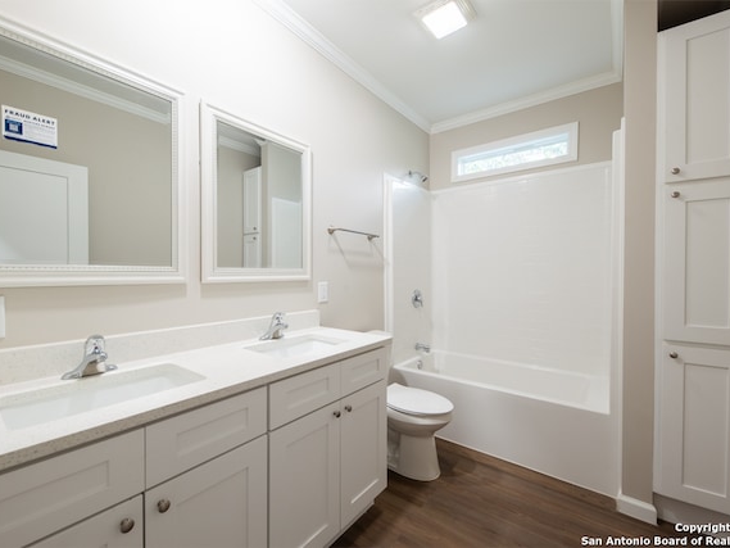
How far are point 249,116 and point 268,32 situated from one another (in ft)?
1.67

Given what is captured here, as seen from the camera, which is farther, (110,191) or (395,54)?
(395,54)

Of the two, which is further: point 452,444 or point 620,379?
point 452,444

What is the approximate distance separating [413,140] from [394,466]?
2.63 m

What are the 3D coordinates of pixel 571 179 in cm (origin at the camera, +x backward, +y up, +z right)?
(-268, 75, 162)

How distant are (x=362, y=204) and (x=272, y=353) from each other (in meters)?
1.27

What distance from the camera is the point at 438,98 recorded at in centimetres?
278

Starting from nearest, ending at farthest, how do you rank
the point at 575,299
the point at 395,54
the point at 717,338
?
the point at 717,338 → the point at 395,54 → the point at 575,299

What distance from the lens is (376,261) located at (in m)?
2.57

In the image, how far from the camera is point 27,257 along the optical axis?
1018 mm

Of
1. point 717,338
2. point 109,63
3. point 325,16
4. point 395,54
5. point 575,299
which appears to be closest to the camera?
point 109,63

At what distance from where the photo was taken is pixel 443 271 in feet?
10.8

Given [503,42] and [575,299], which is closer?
[503,42]

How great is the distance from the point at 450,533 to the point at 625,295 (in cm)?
146

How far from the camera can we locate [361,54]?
2215 millimetres

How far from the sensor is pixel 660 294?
1.65 m

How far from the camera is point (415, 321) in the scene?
9.83ft

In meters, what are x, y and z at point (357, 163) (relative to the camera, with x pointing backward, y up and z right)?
(-2.36, 0.78, -0.06)

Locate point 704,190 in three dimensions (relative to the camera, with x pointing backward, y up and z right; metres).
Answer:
(-1.56, 0.38, 1.54)

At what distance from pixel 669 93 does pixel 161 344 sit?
2.53 m

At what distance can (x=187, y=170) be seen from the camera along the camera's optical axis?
55.5 inches

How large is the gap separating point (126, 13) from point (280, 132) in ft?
2.48

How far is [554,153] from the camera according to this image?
110 inches
